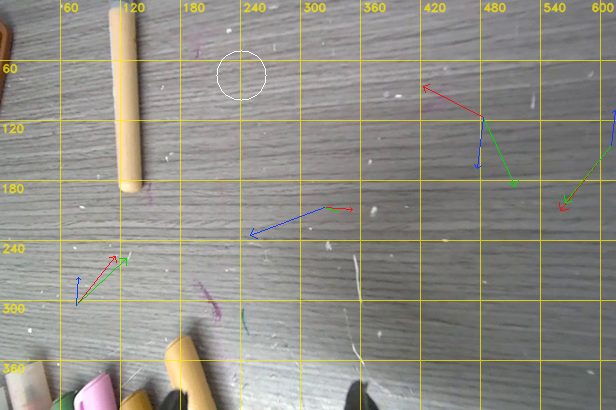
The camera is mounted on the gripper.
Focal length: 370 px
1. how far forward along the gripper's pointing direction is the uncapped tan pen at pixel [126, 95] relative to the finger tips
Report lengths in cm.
~10.9 cm.
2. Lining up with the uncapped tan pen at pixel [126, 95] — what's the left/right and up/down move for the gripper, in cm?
6.4 cm left / 5.2 cm up.
